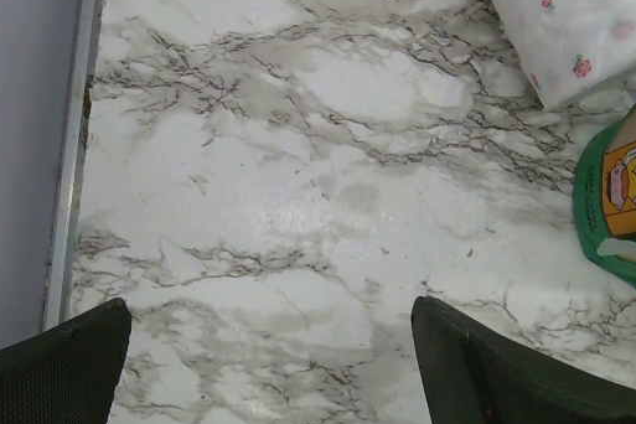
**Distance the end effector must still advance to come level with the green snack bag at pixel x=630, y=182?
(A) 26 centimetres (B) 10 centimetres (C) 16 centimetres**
B

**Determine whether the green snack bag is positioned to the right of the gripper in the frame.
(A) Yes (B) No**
A

